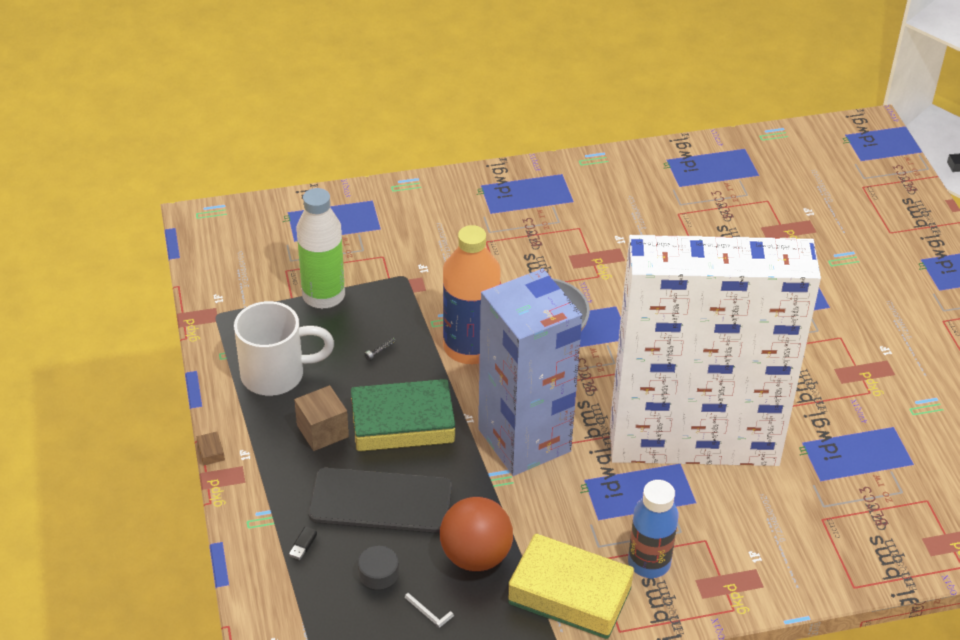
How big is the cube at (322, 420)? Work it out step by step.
True span: about 5.7 cm
Endpoints: (312, 393), (331, 442)
Span in pixels = sqrt((331 - 312)^2 + (442 - 393)^2) = 53 px
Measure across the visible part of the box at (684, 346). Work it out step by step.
True span: about 18.7 cm
Endpoints: (619, 340), (802, 359)
Span in pixels = sqrt((802 - 619)^2 + (359 - 340)^2) = 184 px
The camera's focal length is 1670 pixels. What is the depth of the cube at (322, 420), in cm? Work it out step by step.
Depth = focal length * true span / span in pixels = 1670 * 5.7 / 53 = 179.6 cm
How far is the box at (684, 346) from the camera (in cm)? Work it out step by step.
Depth = focal length * true span / span in pixels = 1670 * 18.7 / 184 = 169.7 cm
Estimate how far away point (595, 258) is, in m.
2.02
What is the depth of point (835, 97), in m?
3.43
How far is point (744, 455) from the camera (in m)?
1.78
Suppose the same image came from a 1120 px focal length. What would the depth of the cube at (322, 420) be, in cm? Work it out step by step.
Depth = focal length * true span / span in pixels = 1120 * 5.7 / 53 = 120.5 cm
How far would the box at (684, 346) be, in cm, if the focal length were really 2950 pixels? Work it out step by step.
Depth = focal length * true span / span in pixels = 2950 * 18.7 / 184 = 299.8 cm
